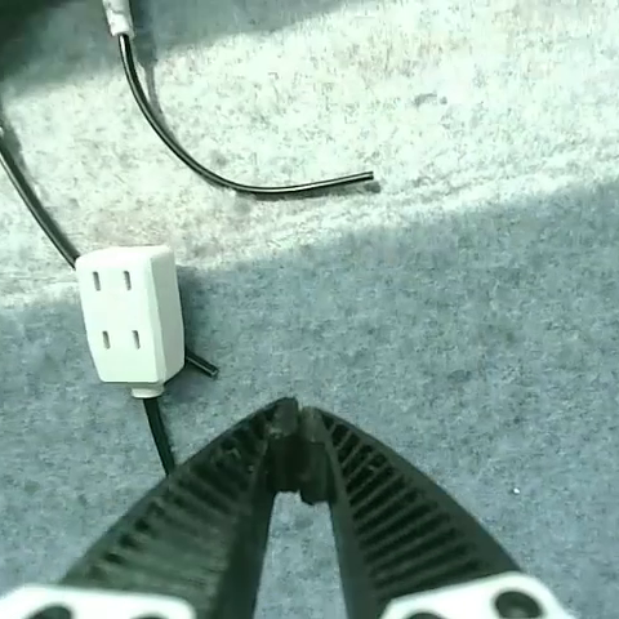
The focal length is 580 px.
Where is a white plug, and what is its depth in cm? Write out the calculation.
Location: (129, 289)
Opposite edges: (123, 247), (143, 397)
Size in the image = sqrt((143 - 123)^2 + (397 - 247)^2) = 151 px
Physical size ≈ 6.0 cm
Distance from the camera = focal length * physical size / size in the image = 580 * 6.0 / 151 = 23.0 cm
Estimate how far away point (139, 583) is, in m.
0.08
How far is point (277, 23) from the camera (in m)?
0.23
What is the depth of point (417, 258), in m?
0.23
